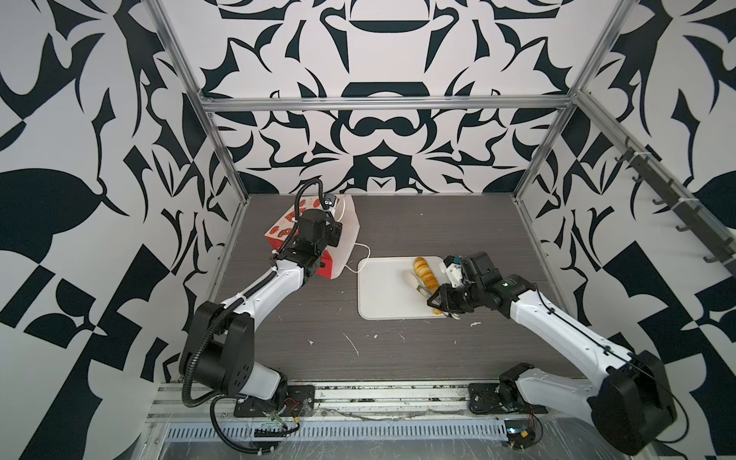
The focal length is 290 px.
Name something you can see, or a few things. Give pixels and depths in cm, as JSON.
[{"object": "small electronics board with wires", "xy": [521, 432], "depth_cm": 71.3}]
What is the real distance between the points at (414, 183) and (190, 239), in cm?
85.8
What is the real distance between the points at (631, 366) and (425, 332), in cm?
51.7
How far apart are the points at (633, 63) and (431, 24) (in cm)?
54.6
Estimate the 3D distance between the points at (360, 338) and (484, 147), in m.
0.828
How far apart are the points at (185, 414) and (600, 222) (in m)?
1.233
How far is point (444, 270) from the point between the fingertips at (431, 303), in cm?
10.3
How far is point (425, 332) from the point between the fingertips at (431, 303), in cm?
12.0
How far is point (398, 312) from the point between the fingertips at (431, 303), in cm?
13.0
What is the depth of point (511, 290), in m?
0.582
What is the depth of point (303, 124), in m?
1.021
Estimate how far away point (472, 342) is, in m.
0.857
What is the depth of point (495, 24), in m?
0.799
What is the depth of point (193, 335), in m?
0.445
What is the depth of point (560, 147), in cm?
101.7
